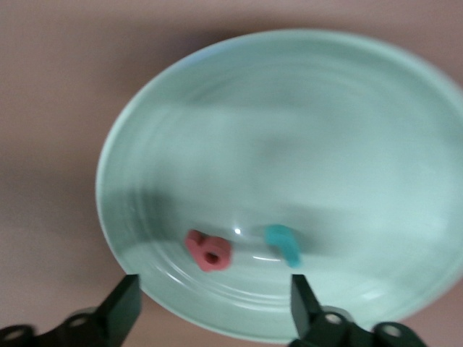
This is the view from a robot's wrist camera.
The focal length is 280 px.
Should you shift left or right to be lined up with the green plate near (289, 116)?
Right, that's it.
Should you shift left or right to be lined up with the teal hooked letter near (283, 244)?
Right, that's it.
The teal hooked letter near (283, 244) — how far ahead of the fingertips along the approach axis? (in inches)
Approximately 0.3in.
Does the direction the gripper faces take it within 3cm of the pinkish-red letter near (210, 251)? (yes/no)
yes
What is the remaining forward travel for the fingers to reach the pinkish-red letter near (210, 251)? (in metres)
About 0.015m, forward only.
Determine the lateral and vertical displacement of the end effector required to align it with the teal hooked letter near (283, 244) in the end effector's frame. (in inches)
It's 1.6in right and 0.8in up.
